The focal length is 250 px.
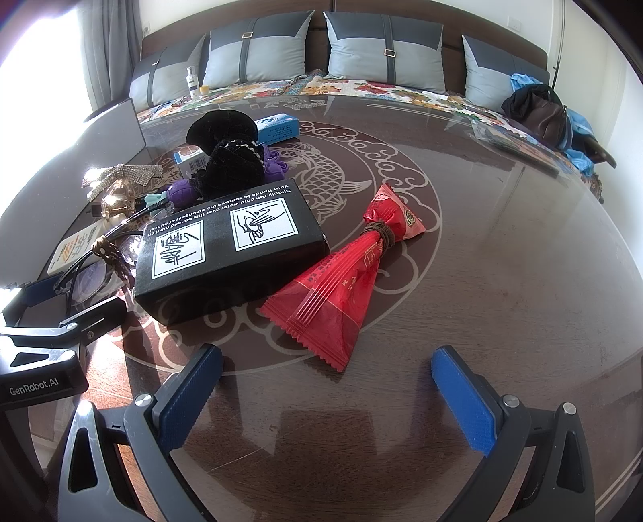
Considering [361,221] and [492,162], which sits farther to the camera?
[492,162]

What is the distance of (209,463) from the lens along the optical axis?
0.08 meters

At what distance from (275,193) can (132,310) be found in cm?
12.1

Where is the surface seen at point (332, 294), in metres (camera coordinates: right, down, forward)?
(0.003, 0.008, 0.105)

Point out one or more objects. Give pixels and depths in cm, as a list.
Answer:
- table (502, 249): 15.7 cm
- red packet (342, 281): 10.6 cm
- black box (225, 249): 11.0 cm

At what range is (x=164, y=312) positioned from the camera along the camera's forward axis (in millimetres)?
109

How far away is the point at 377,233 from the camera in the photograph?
0.13 meters

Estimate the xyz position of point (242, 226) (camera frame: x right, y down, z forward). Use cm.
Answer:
(-4.2, -2.5, 11.8)

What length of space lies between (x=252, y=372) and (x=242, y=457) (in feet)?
0.14

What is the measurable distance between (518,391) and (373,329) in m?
0.10

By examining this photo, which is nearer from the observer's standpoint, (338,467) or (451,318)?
(338,467)

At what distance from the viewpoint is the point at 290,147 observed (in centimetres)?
24.3

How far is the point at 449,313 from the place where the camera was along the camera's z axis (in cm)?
12.7

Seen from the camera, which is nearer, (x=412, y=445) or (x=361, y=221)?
(x=412, y=445)

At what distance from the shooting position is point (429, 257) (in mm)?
151

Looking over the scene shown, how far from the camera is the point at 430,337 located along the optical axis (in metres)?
0.12

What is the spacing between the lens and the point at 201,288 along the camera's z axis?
0.352 ft

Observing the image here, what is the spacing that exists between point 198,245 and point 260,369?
0.07m
